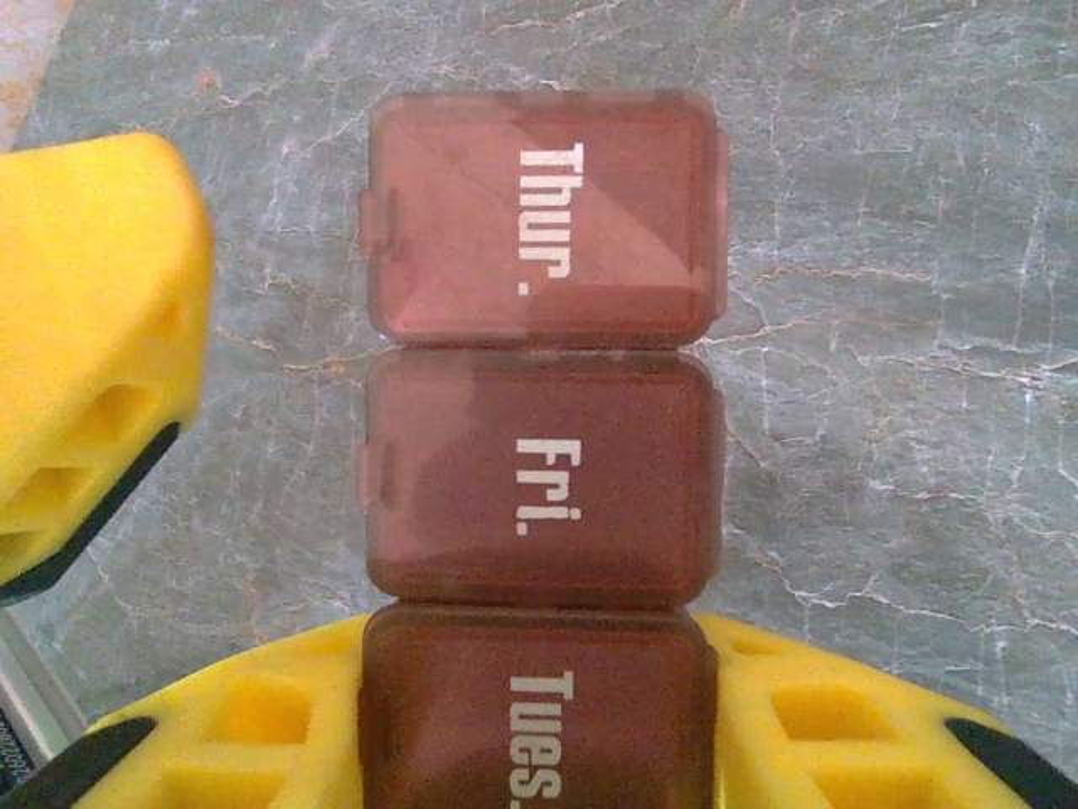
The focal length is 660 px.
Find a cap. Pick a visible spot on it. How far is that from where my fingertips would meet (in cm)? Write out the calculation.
Where the fingertips would meet: at (548, 646), depth ≈ 9.3 cm
Cap: at (529, 218), depth ≈ 7.2 cm
Forward = object depth - fingertip depth = 7.2 - 9.3 = -2.1 cm
Right of the fingertips ≈ -0.2 cm
Down from the fingertips ≈ -5.5 cm
Straight-line distance = sqrt(forward^2 + right^2 + down^2) = sqrt((-2.1)^2 + (-0.2)^2 + (-5.5)^2) = 5.9 cm
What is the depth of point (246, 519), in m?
0.252
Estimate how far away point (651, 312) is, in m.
0.071
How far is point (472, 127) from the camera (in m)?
0.072
